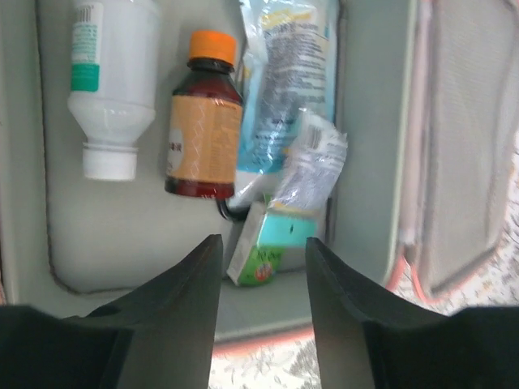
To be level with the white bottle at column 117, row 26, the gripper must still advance 9.8 centimetres.
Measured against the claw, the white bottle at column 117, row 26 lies left.
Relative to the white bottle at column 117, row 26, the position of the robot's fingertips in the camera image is lower.
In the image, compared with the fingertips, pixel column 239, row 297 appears lower.
